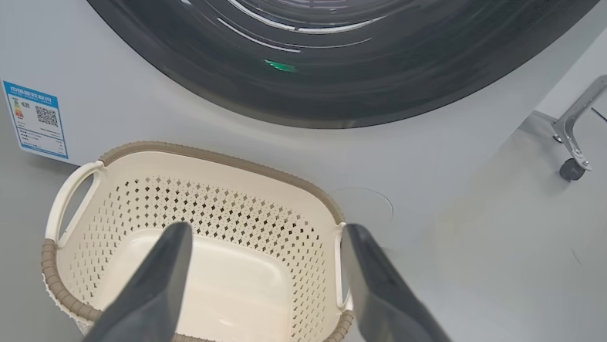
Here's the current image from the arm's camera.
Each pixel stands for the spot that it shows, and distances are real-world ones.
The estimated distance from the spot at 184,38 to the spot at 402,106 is 8.2 in.
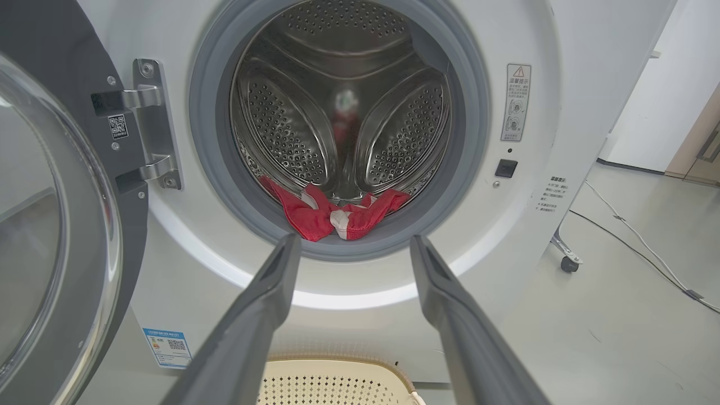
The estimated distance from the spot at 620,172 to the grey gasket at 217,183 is 142.9 in.
